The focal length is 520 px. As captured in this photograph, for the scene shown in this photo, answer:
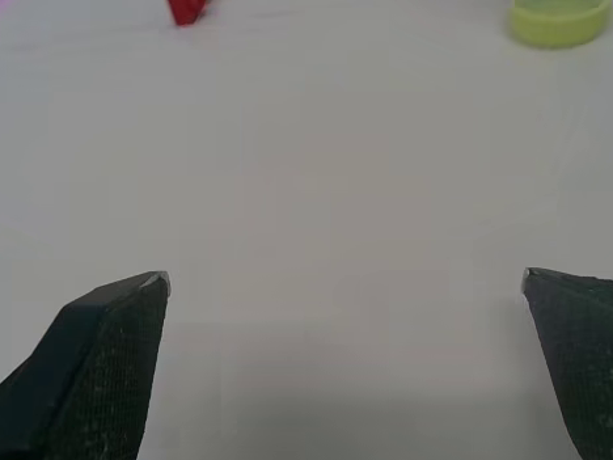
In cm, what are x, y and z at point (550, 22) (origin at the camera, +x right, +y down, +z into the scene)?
(9.3, -7.9, 19.7)

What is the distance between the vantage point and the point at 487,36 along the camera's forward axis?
0.220 metres

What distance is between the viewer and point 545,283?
0.300 feet

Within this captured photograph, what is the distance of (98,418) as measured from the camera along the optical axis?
67 mm

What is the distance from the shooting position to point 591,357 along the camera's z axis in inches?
3.03

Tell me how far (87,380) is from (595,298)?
7.2 centimetres

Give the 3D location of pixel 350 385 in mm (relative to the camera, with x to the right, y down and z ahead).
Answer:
(9, 33, 109)

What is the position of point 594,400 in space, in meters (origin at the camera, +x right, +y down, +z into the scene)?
(0.042, 0.025, 0.076)

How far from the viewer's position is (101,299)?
0.259 feet

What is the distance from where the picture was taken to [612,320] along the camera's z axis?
0.072 meters

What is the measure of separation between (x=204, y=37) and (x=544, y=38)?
0.166 meters

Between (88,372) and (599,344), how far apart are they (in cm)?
7.1

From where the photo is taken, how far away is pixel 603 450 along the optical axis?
0.073 meters

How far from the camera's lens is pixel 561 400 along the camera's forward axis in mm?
84

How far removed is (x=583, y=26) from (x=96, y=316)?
20.5 centimetres

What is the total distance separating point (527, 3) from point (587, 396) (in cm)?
17.2

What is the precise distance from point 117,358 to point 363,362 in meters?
0.057

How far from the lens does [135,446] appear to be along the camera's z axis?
0.079m
